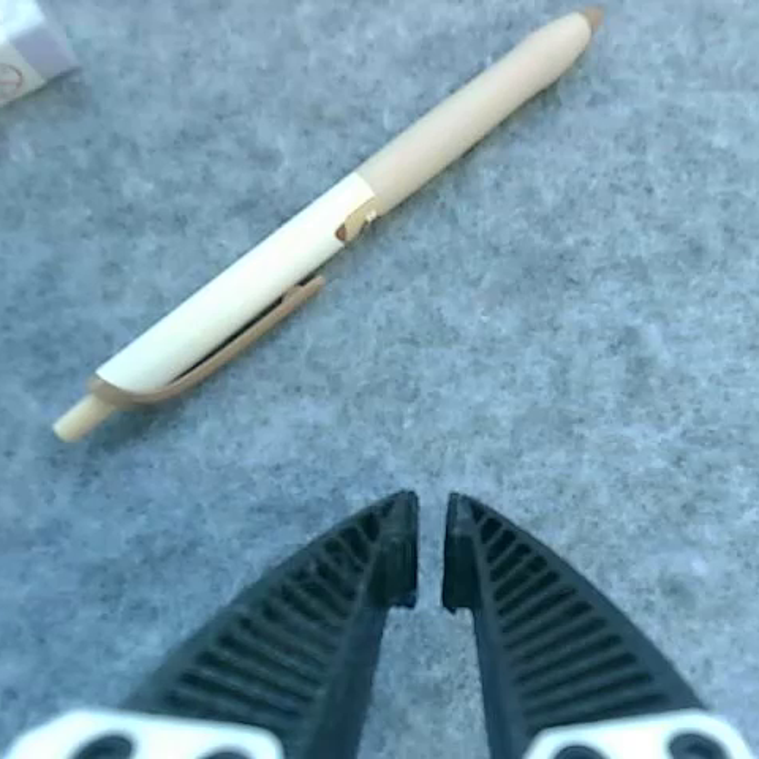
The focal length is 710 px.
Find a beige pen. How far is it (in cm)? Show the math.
Position in the image: (318, 239)
Edge pixels: (64, 440), (597, 28)
Apparent size = √((597 − 64)² + (440 − 28)²) = 674 px
True size ≈ 14.2 cm
Distance from the camera = focal length × true size / apparent size = 710 × 14.2 / 674 = 15.0 cm
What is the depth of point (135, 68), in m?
0.16
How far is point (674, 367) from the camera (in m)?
0.15
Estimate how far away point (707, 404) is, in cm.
14.5
